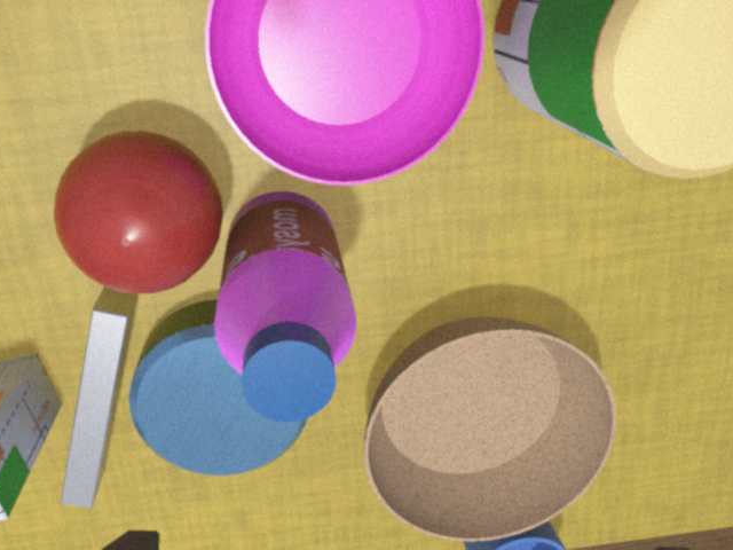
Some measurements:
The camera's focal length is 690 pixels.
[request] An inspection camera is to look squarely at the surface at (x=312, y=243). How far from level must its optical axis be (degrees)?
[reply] 0
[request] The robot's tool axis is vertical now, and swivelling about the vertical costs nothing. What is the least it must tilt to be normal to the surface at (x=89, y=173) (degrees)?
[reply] 51
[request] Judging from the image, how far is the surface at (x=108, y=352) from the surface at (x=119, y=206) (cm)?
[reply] 9
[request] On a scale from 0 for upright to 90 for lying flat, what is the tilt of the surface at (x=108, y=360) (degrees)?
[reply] 90
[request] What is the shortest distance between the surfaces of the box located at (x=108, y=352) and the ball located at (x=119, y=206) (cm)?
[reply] 2
